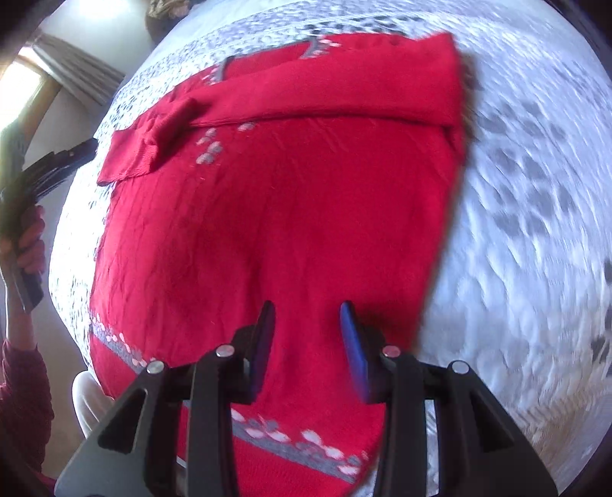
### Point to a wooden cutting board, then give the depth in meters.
Wooden cutting board not found.

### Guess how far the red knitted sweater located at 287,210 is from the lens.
Roughly 0.170 m.

